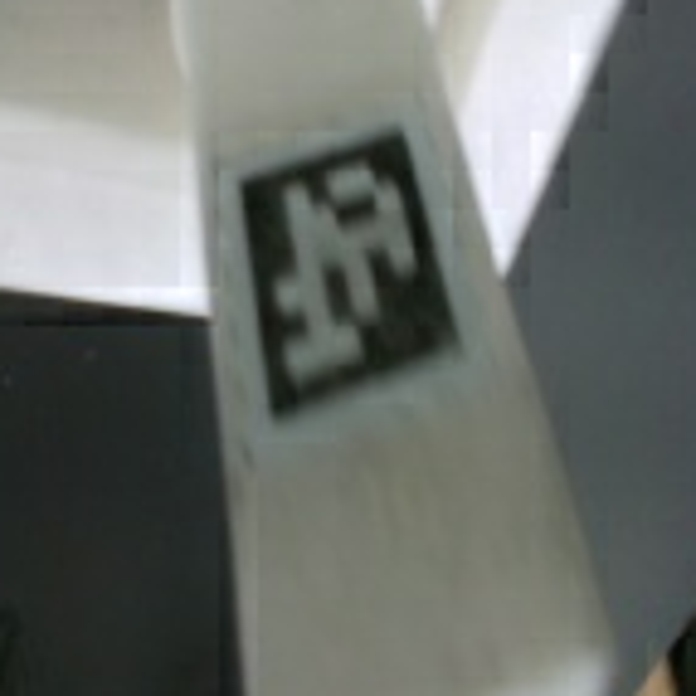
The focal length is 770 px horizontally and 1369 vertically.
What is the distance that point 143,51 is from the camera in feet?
0.461

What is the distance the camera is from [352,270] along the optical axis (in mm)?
86

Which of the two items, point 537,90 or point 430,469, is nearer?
point 430,469

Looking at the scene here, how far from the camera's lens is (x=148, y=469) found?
0.225 m

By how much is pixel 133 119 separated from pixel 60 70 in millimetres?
14

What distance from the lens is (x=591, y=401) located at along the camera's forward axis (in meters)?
0.239

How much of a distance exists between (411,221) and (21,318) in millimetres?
135

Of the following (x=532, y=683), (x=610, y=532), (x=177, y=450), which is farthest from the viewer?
(x=610, y=532)

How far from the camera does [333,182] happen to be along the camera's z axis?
90mm

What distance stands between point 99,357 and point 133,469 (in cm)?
3.1

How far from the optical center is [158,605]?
0.853ft

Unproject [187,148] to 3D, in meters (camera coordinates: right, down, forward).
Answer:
(-0.029, -0.020, 0.137)

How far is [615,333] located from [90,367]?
0.480 ft

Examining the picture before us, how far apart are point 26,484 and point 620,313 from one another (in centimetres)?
17.2

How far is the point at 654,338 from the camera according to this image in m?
0.228

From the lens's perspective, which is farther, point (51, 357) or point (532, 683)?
point (51, 357)

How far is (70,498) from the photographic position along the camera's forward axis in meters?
0.226

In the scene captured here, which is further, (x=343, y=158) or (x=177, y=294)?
(x=177, y=294)

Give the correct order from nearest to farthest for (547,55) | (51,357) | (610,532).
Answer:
(547,55) → (51,357) → (610,532)

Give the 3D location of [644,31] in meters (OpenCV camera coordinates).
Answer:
(0.066, -0.040, 0.174)

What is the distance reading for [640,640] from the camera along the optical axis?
12.67 inches

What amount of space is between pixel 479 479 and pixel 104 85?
0.088 m

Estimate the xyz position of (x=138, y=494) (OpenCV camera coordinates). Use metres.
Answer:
(-0.063, 0.025, 0.229)
